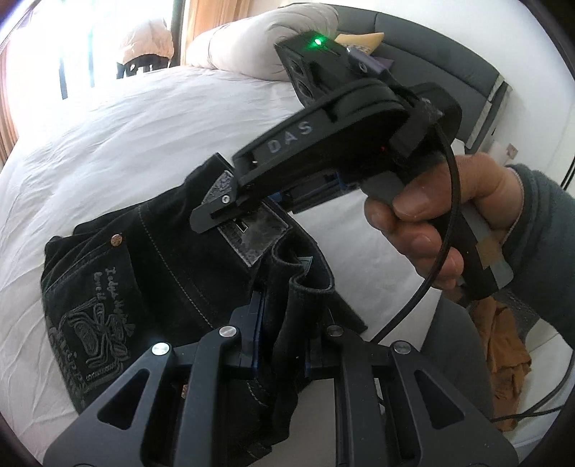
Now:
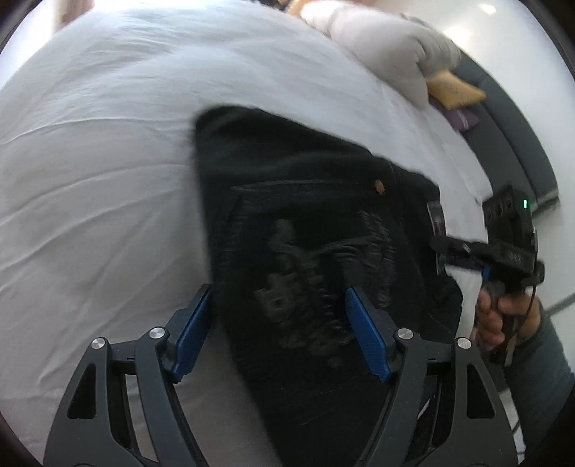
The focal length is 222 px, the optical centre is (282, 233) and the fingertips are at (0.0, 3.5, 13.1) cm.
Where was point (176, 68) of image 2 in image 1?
[52, 211]
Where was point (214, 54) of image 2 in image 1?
[78, 176]
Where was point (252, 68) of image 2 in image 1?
[103, 173]
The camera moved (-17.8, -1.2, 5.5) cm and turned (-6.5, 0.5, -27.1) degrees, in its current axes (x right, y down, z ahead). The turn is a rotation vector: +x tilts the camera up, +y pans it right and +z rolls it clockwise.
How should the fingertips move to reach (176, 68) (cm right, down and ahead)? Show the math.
Match in image 1: (52, 211)
Lens distortion: too large to triangulate
Depth by eye: about 14.2 cm
Right of the camera: about -9.6 cm
Down from the camera: about -15.0 cm
Offset = (right, down, depth) - fingertips = (-9.6, -15.0, 14.2) - (0.0, 3.5, 13.1) = (-9.6, -18.5, 1.1) cm
Between the fingers? no
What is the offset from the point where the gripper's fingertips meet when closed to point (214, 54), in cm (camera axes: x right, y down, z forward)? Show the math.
Match in image 1: (78, 176)
Lens distortion: too large to triangulate
Depth by eye: about 17.8 cm
Right of the camera: about -7.6 cm
Down from the camera: about -19.9 cm
Offset = (right, down, depth) - fingertips = (-7.6, -19.9, 17.8) - (0.0, 3.5, 13.1) = (-7.6, -23.4, 4.7) cm
Between the fingers? no
